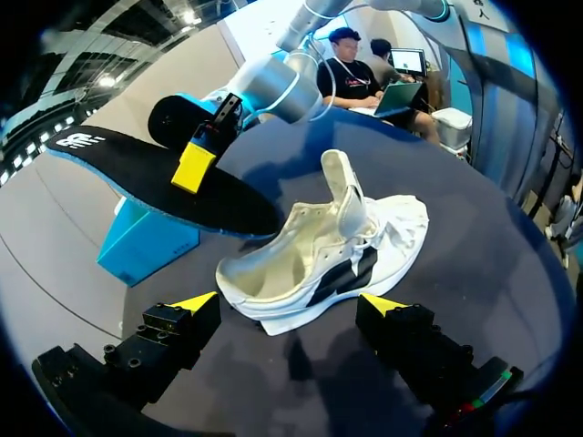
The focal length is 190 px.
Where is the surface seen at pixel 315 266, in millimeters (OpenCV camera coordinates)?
(23, 38, 167)

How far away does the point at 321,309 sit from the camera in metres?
0.22

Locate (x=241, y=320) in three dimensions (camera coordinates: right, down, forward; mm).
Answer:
(-73, 148, 263)

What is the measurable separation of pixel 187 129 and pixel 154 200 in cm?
13.0

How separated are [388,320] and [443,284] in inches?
8.07

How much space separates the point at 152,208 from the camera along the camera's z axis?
95 mm

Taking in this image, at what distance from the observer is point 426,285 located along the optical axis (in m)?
0.20

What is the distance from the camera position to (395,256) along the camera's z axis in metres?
0.20

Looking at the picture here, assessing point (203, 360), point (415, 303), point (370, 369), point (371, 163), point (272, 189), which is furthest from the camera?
point (272, 189)

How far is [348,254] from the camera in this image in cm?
18.0

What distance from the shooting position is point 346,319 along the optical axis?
0.22m

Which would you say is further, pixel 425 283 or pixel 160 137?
pixel 425 283

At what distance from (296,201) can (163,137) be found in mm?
280

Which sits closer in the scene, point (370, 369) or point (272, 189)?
point (370, 369)

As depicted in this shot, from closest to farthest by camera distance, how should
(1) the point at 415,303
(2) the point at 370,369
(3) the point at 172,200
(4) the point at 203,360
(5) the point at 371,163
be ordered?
1. (3) the point at 172,200
2. (2) the point at 370,369
3. (1) the point at 415,303
4. (4) the point at 203,360
5. (5) the point at 371,163

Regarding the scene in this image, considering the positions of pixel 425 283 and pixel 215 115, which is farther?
pixel 425 283

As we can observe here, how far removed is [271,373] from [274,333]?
0.06m

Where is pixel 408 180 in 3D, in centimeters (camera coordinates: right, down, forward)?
(23.9, -8.5, 32.7)

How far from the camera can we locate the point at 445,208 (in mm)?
257

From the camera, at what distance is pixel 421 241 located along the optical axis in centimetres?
20.5

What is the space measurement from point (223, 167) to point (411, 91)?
1.13 m

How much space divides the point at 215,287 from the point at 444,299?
369 millimetres

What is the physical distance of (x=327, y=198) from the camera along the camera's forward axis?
373 mm
